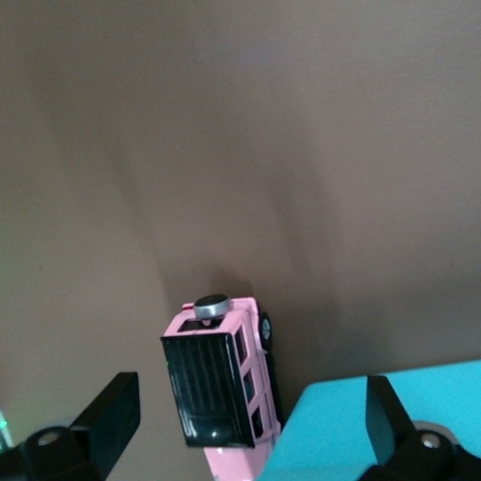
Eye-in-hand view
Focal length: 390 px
What's the remaining forward stroke to the pink jeep toy at x=221, y=380 in m? Tell me briefly. -> 0.028m ahead.
For the next grasp on the pink jeep toy at x=221, y=380, shift left or shift right? Tell me briefly. -> It's left for the pink jeep toy at x=221, y=380.
